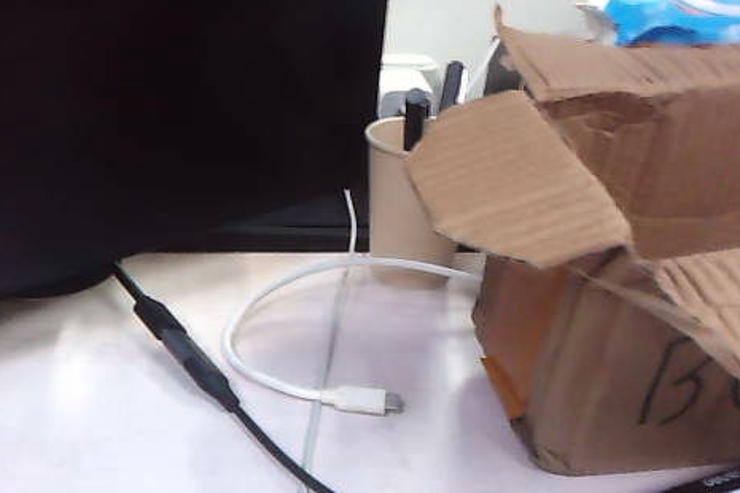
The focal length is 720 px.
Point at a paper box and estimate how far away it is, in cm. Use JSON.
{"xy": [548, 196], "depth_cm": 25.1}
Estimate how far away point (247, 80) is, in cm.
38.4
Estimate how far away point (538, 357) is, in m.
0.309
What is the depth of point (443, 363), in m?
0.397
